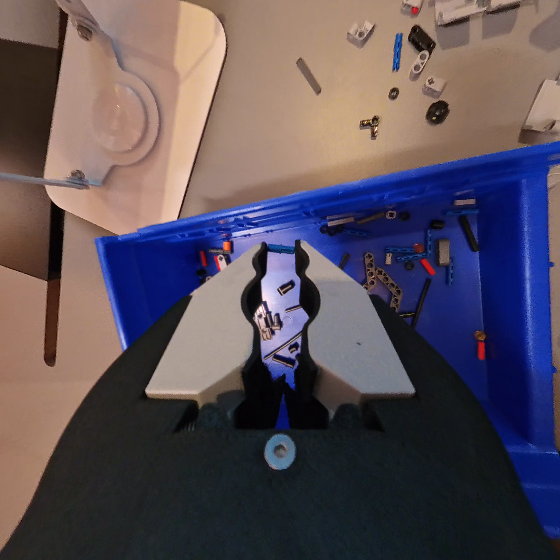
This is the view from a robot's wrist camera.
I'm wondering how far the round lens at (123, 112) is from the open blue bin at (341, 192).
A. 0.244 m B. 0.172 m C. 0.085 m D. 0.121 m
A. 0.244 m
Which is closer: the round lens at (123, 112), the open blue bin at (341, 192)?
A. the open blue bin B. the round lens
A. the open blue bin
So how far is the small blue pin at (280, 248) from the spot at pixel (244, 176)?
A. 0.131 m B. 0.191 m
A. 0.131 m
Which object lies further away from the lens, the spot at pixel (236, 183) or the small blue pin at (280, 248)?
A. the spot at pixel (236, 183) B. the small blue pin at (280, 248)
A. the spot at pixel (236, 183)
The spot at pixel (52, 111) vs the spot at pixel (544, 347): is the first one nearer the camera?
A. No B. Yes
A. No
